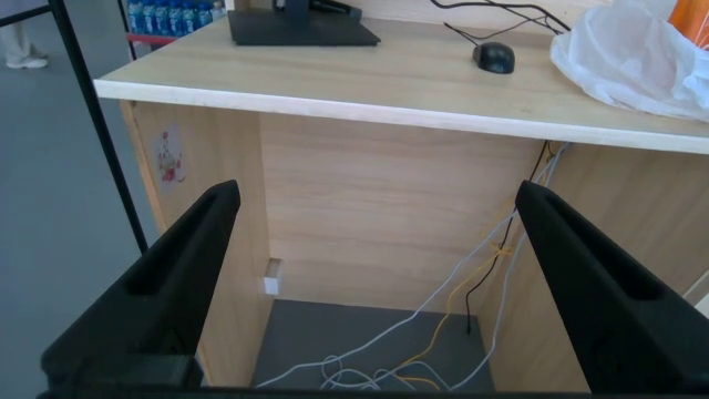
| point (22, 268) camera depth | 55 inches. |
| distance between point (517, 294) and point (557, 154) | 15 inches. |
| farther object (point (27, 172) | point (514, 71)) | Point (27, 172). |
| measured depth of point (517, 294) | 39 inches. |
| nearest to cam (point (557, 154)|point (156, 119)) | Point (156, 119). |
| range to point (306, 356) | 44 inches. |
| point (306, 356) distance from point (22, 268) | 46 inches. |
